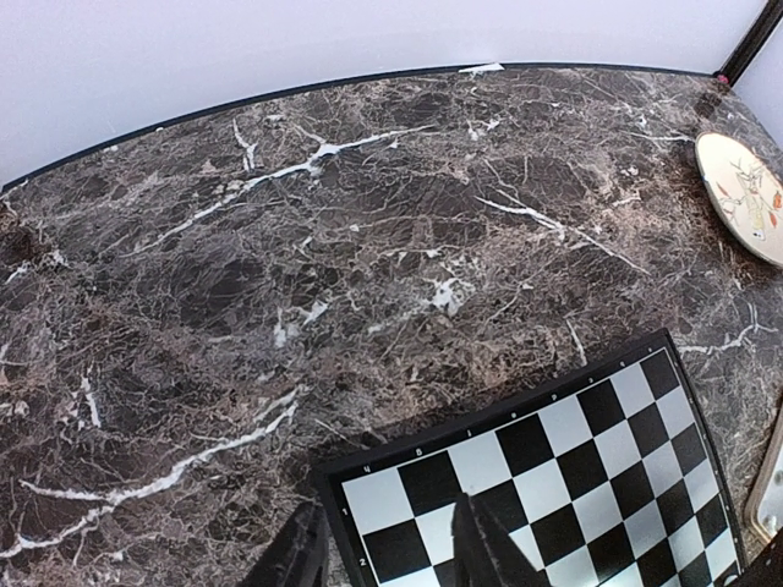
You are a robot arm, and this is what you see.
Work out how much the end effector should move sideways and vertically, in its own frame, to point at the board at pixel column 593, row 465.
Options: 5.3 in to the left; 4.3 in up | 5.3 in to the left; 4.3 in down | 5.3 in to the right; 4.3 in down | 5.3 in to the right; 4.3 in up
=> 5.3 in to the right; 4.3 in down
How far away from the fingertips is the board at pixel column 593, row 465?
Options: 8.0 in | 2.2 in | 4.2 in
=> 8.0 in
